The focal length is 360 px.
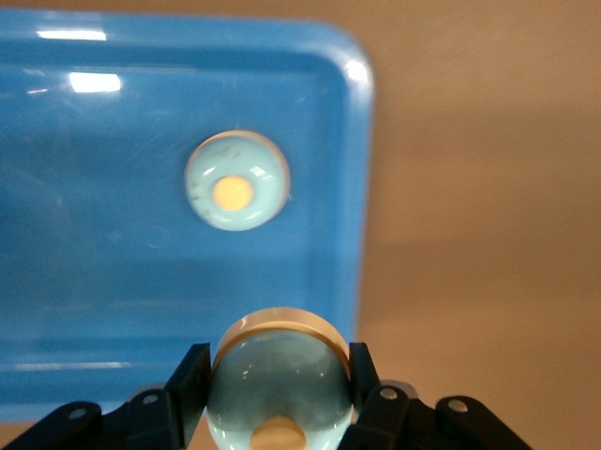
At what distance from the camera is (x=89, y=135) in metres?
0.227

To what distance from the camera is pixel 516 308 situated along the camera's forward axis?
11.44 inches

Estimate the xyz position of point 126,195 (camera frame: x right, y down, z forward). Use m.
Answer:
(-0.117, -0.021, 0.240)

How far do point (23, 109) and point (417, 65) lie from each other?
0.803ft

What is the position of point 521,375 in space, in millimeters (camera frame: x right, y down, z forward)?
(190, 130, 313)

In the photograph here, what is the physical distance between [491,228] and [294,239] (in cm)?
14.6

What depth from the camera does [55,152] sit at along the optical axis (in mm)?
229

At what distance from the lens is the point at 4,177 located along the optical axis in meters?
0.231

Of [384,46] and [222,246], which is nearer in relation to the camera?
[384,46]

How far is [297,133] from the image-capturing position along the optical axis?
0.770 feet

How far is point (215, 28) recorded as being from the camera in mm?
185

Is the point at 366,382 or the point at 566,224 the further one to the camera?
the point at 566,224

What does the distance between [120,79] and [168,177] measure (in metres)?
0.065

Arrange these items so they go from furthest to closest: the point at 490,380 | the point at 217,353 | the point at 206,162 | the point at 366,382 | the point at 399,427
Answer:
the point at 490,380 → the point at 206,162 → the point at 217,353 → the point at 366,382 → the point at 399,427

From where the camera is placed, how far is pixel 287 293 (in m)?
0.270

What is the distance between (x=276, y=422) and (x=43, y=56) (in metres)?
0.229

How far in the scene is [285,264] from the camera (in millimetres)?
263

